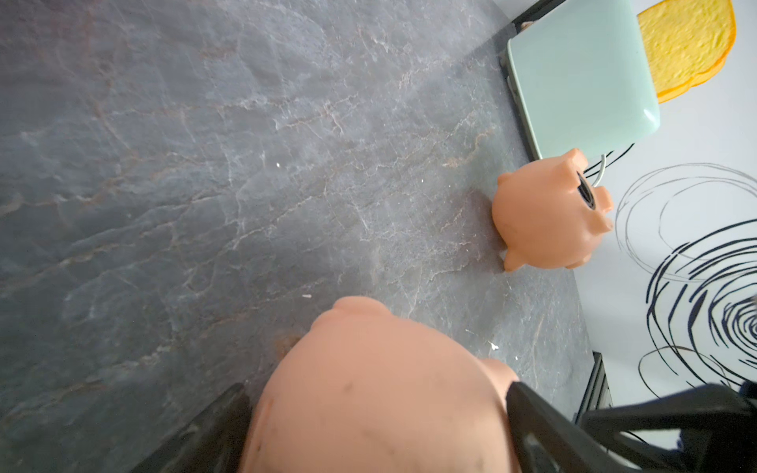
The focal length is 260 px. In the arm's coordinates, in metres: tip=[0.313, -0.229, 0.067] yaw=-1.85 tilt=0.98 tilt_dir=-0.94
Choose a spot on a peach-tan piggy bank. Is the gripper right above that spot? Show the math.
Peach-tan piggy bank: at (548, 207)
Where the gripper would land: (296, 364)
Offset right in the picture ≈ 0.224 m
Offset up in the picture ≈ 0.119 m
Picture right, in the arm's axes = (cos(yaw), sin(yaw)) = (cos(-1.85), sin(-1.85)) = (-0.276, -0.961)
Picture up, in the arm's axes = (-sin(yaw), cos(yaw)) = (0.961, -0.276)
Move = offset right × picture right + offset up × picture up = 0.224 × (-0.276, -0.961) + 0.119 × (0.961, -0.276) = (0.053, -0.248) m
Target = tip + move = (0.313, -0.229) + (0.053, -0.248) = (0.366, -0.477) m
Length of the move = √(0.053² + (-0.248)²) = 0.254 m
Lined up (within 0.02 m)? 0.254 ≥ 0.02, so no
